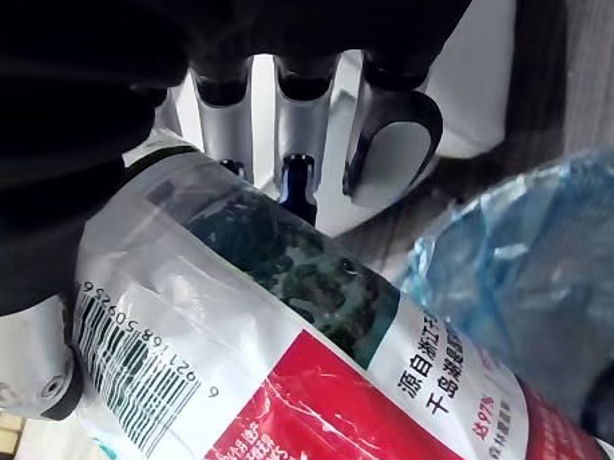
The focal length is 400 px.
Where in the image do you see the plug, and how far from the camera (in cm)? not visible
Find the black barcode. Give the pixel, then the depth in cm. [131, 388], 6.6 centimetres
